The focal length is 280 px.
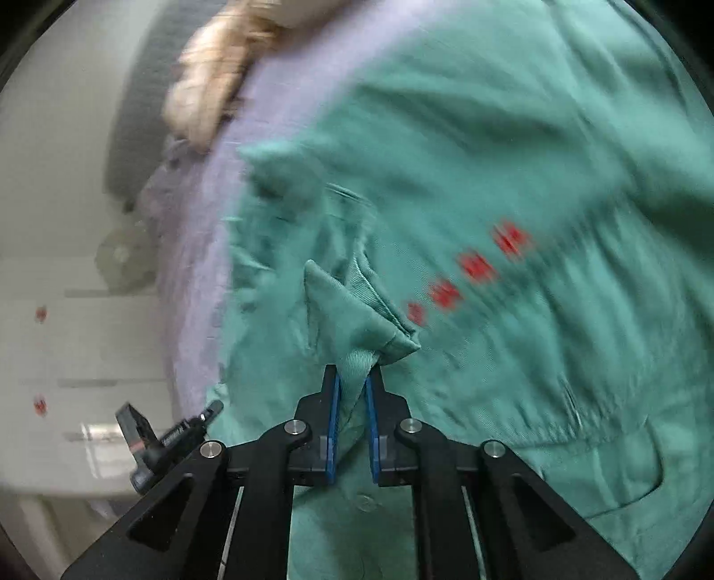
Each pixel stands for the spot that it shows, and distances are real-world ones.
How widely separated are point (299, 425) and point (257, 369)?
0.408ft

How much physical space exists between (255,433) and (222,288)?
15.3 centimetres

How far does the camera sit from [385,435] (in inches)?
2.91

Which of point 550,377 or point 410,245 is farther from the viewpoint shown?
point 410,245

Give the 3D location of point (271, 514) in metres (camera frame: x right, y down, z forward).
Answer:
(-0.016, 0.044, 0.043)

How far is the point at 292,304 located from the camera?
0.521ft

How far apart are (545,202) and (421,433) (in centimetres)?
7.7

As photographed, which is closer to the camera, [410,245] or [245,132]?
[410,245]

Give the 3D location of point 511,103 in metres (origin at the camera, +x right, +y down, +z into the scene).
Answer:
(0.054, -0.067, 0.061)

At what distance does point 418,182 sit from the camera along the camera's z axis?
0.097 meters

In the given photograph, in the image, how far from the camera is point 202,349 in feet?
1.081

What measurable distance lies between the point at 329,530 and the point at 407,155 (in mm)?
216

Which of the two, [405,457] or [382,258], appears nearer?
[405,457]

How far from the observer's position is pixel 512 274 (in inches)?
2.88

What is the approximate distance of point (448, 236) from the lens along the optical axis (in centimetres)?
9.1

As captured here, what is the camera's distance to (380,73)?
0.095 meters

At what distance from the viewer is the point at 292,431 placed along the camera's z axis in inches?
2.85

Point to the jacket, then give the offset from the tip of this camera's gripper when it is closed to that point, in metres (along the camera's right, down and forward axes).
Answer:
(513,179), offset (0.051, -0.076, -0.060)
